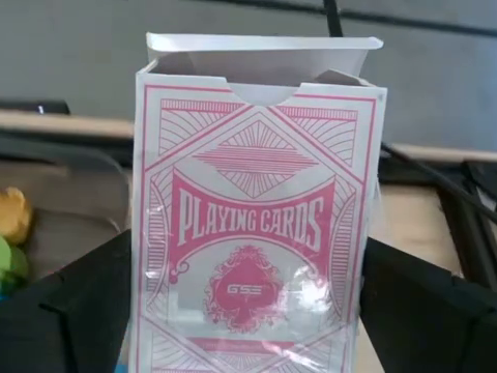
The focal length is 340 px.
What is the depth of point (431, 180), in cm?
29.7
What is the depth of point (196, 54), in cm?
9.8
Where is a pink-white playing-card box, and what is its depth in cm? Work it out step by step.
Pixel: (260, 110)
Edge pixels: (134, 203), (370, 207)
Size in the image = √((370 - 134)² + (207 - 203)²) = 236 px
True size ≈ 6.1 cm
Distance from the camera = focal length · true size / size in the image = 340 · 6.1 / 236 = 8.8 cm
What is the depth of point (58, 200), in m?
0.246
